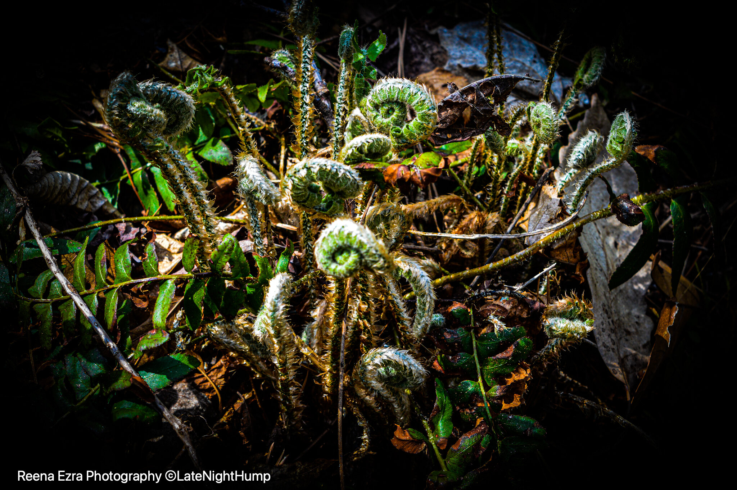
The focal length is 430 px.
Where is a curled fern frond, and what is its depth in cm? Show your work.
Location: (419, 292)
Edge pixels: (410, 257), (426, 333)
Size in pixels = √((426 - 410)² + (333 - 257)²) = 78 px
True size ≈ 3.4 cm
Distance = focal length × true size / size in pixels = 430 × 3.4 / 78 = 18.7 cm
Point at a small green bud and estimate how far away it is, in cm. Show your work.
Location: (621, 136)
Edge pixels: (618, 160), (625, 110)
Size in pixels = √((625 - 618)² + (160 - 110)²) = 50 px
True size ≈ 2.5 cm
Distance = focal length × true size / size in pixels = 430 × 2.5 / 50 = 21.5 cm
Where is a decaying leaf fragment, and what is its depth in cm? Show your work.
Location: (479, 109)
Edge pixels: (430, 137), (528, 77)
Size in pixels = √((528 - 430)² + (137 - 77)²) = 115 px
True size ≈ 6.2 cm
Distance = focal length × true size / size in pixels = 430 × 6.2 / 115 = 23.2 cm
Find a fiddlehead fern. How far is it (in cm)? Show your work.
Location: (150, 138)
Edge pixels: (124, 71), (213, 244)
Size in pixels = √((213 - 124)² + (244 - 71)²) = 195 px
True size ≈ 8.5 cm
Distance = focal length × true size / size in pixels = 430 × 8.5 / 195 = 18.7 cm
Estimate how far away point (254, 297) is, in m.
0.212
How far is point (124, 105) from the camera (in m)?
0.171
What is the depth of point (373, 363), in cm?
19.4
